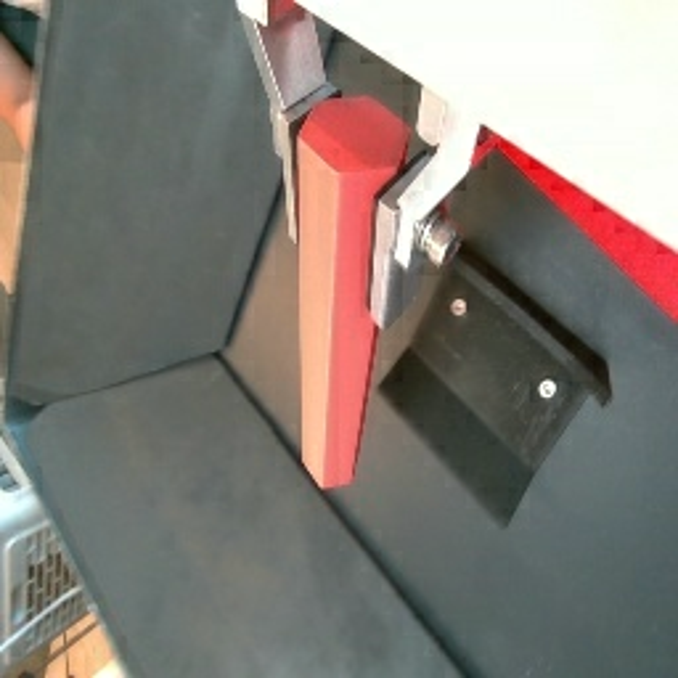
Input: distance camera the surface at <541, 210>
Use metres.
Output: Somewhere near 0.288 m.
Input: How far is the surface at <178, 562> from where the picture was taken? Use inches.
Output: Depth: 15.5 in.
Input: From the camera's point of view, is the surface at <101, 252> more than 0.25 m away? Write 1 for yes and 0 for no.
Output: 1
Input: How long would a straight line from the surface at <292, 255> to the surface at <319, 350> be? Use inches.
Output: It comes to 10.2 in.
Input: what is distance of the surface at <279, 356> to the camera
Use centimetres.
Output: Depth: 42.8 cm.
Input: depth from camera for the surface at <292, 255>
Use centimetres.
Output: 40.5 cm from the camera.
